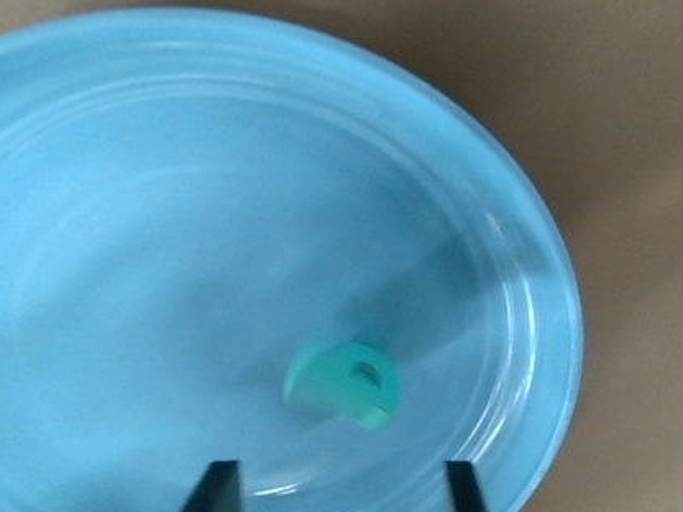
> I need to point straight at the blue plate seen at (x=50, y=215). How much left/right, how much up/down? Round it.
The move is 7 cm to the left and 7 cm up.
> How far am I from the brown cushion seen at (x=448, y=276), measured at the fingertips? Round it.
I'd need a view that shows the brown cushion, and this one doesn't.
